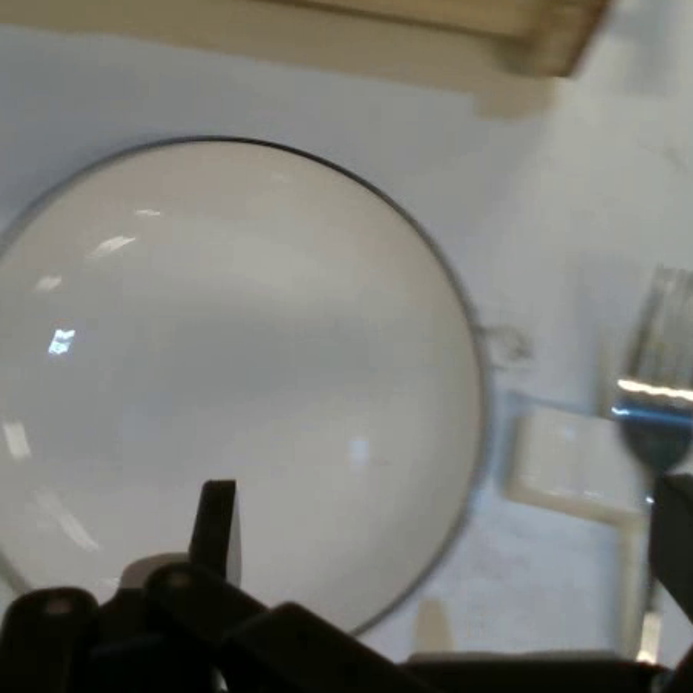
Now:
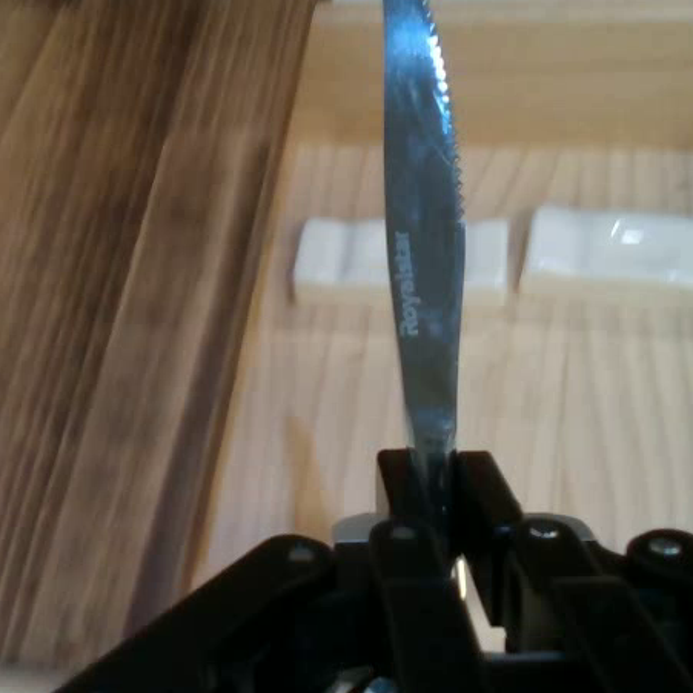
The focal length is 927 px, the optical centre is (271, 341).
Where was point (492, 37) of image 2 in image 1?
out of view
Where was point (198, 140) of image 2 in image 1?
out of view
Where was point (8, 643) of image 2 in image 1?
out of view
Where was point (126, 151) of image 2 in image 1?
out of view
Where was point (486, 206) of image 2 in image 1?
out of view
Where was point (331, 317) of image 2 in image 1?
out of view
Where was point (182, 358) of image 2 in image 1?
out of view
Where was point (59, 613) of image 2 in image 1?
out of view
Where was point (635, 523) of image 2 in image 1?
out of view
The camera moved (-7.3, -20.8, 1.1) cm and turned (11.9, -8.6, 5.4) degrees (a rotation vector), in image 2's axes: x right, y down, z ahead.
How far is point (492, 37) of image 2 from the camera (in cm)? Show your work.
Same point in image 1: out of view, so can't triangulate
Depth ≈ 44.1 cm
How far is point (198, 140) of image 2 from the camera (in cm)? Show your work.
Same point in image 1: out of view, so can't triangulate
Depth ≈ 39.9 cm
